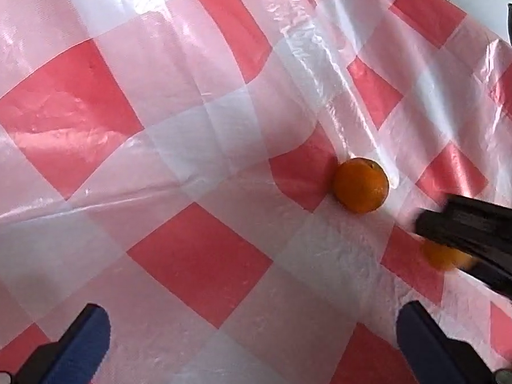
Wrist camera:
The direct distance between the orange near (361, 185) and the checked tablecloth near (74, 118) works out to one hundred eighty-two millimetres.
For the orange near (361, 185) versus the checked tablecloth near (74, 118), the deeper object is the orange.
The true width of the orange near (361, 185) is forty-one millimetres.
